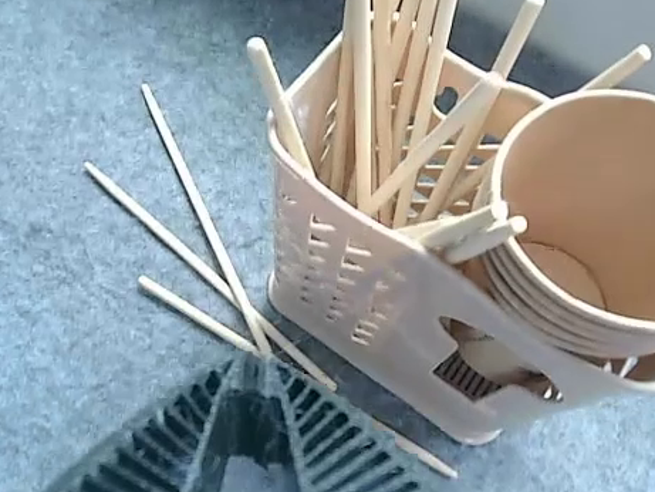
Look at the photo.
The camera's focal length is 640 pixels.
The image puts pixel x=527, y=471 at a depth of thirty-three centimetres.
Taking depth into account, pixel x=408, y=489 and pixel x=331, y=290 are eighteen centimetres apart.
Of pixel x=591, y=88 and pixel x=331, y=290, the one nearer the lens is pixel x=591, y=88.
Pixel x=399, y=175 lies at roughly twenty-three centimetres from the camera.
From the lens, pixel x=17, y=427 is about thirty-one centimetres away.
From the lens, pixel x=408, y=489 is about nine centimetres away.
